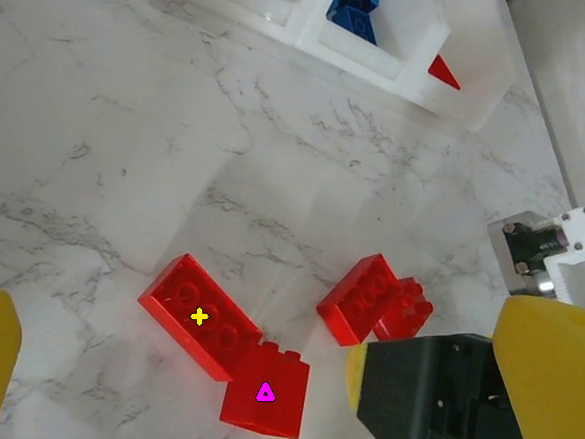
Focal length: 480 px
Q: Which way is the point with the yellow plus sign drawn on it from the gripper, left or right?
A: Left
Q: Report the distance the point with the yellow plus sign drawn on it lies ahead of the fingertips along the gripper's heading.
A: 11.0cm
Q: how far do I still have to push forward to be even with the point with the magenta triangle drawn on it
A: 8.8cm
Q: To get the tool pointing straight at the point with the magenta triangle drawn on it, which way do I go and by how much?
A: 0.5cm right / 14.6cm down
